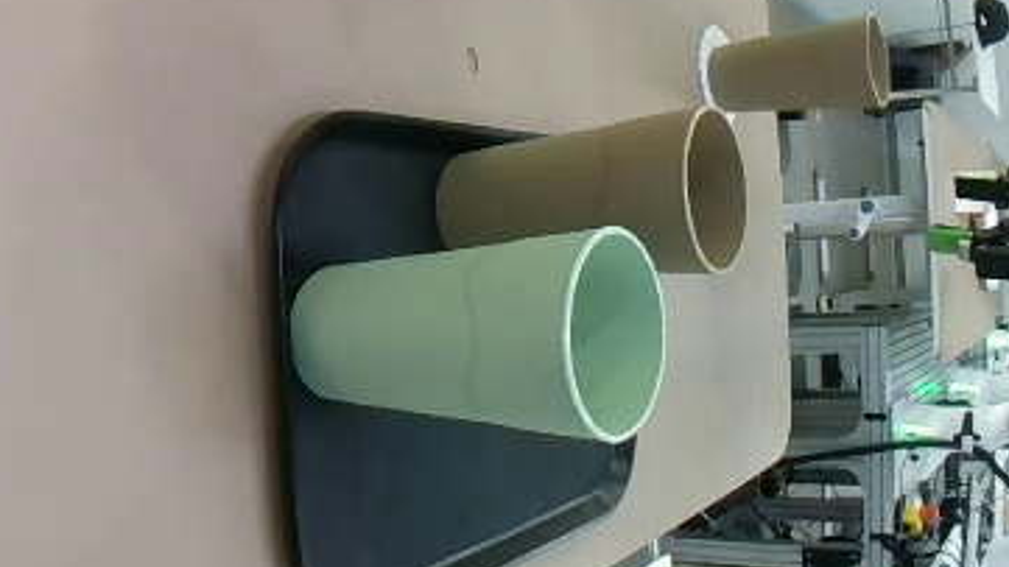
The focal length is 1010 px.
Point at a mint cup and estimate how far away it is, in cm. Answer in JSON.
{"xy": [532, 336], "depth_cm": 37.8}
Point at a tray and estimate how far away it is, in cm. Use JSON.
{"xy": [409, 506], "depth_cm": 52.9}
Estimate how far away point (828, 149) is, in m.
4.382
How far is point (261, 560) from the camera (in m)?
0.442
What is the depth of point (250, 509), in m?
0.437
